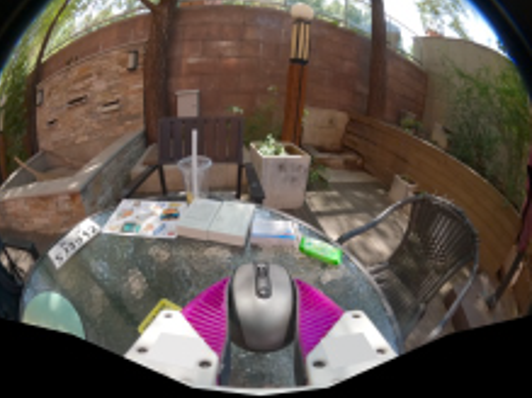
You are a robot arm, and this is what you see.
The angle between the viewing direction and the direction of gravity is 59°.
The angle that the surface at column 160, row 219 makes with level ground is 0°.
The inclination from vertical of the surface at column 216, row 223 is 88°.
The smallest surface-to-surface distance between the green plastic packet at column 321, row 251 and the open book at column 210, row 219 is 10.8 cm.
